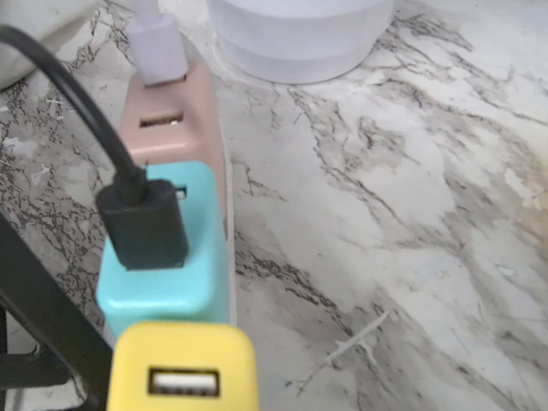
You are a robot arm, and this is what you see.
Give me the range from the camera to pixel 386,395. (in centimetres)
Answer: 15.9
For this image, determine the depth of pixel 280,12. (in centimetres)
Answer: 20.8
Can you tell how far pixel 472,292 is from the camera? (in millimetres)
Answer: 187
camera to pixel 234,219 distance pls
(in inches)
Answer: 7.7
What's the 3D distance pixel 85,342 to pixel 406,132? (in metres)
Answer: 0.185
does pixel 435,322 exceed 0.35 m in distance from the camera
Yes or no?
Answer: No
